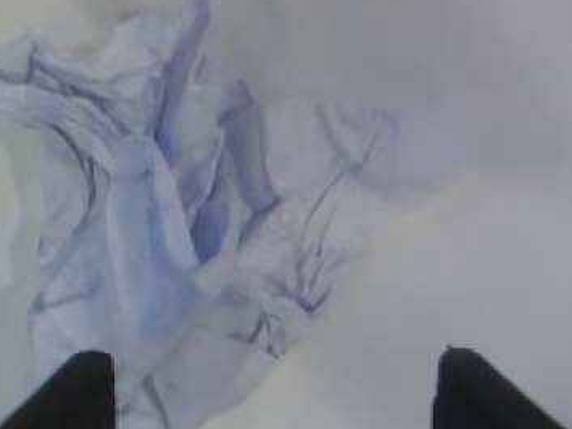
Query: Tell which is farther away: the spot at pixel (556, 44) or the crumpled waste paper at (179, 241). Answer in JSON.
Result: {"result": "spot at pixel (556, 44)"}
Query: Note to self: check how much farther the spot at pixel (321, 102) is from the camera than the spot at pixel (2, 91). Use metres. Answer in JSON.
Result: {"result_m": 0.056}
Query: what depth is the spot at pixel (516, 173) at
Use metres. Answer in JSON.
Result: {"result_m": 0.218}
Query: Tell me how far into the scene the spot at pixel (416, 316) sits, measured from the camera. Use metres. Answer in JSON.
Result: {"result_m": 0.218}
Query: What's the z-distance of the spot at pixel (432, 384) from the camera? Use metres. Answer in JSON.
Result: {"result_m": 0.217}
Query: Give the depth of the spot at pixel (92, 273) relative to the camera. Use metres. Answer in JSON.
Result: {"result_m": 0.179}
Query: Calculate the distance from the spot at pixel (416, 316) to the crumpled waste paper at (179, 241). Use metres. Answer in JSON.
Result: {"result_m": 0.085}
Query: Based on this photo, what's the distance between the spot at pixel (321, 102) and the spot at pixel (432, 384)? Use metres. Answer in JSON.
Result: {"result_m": 0.083}
